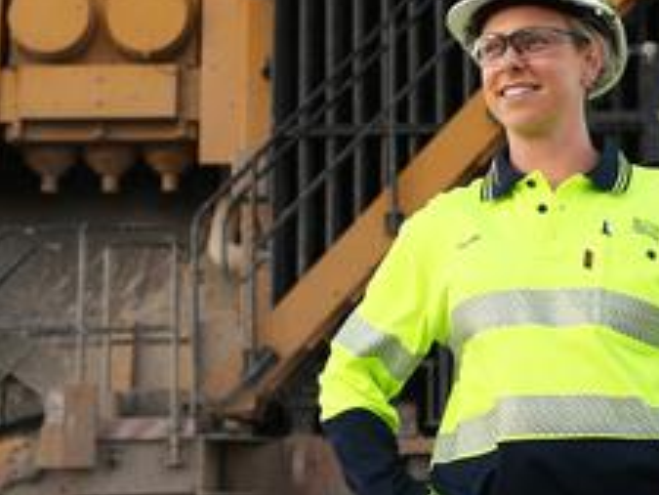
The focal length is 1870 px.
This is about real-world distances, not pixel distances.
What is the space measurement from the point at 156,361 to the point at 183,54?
100 centimetres

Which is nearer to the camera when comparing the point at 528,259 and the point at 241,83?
the point at 528,259

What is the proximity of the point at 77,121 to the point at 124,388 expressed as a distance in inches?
34.3

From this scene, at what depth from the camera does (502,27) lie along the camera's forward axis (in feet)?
8.23

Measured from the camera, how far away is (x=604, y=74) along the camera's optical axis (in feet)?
8.75

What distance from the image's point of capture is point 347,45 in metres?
6.01

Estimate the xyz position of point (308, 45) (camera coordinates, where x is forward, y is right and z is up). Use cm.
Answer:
(598, -7, 64)

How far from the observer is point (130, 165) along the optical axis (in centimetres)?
632

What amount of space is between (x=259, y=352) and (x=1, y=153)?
1.34 metres

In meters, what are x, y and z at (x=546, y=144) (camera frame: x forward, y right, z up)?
(2.57, 0.30, 0.14)

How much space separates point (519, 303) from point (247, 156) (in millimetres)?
3509

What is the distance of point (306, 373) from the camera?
19.1 ft

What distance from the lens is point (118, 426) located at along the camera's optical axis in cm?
533

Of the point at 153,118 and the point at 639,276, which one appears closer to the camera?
the point at 639,276

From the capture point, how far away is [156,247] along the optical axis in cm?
622

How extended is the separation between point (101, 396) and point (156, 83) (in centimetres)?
120

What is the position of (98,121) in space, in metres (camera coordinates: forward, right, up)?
(6.14, -0.74, 0.41)

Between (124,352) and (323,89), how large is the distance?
1148 mm

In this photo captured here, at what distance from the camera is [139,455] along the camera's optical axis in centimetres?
531

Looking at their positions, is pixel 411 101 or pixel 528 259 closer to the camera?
pixel 528 259

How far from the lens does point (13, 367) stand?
5923 mm
